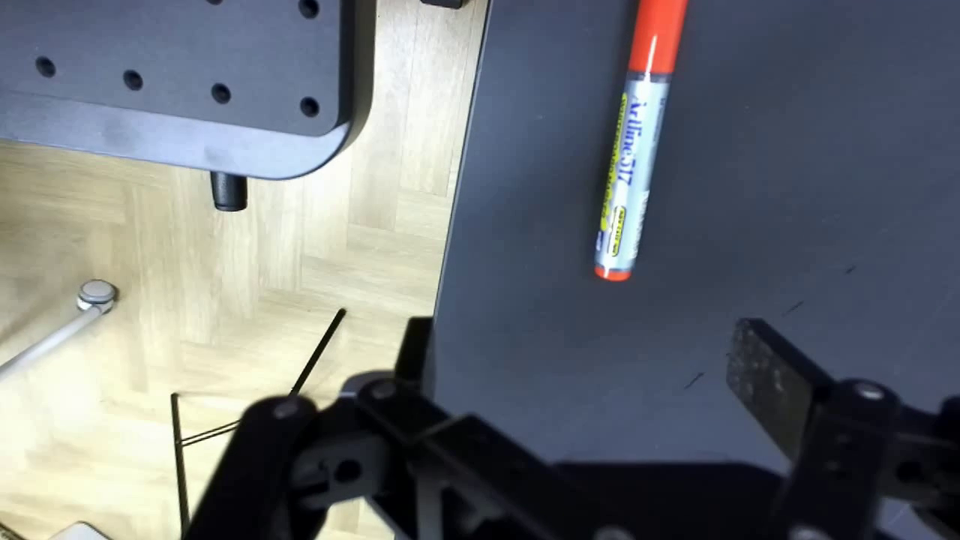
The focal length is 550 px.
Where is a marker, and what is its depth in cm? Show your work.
Position in the image: (634, 175)
Edges: (616, 134), (657, 142)
Apparent size = sqrt((657 - 616)^2 + (142 - 134)^2) = 42 px
Real size: about 1.7 cm
Distance from the camera = focal length * real size / apparent size = 550 * 1.7 / 42 = 22.3 cm
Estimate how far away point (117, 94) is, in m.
0.187
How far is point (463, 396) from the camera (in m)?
0.320
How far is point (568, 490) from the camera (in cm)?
7.8
